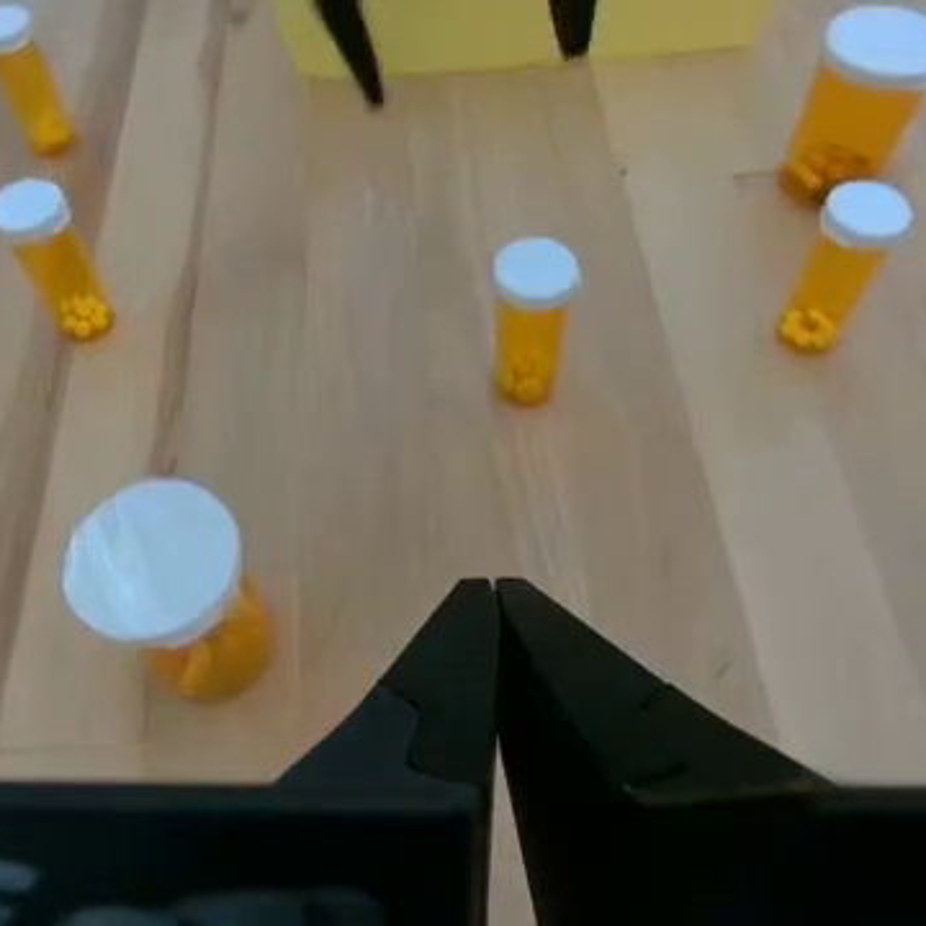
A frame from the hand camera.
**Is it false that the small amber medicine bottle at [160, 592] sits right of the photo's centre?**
Yes.

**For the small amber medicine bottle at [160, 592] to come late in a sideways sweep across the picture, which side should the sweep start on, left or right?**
Right.

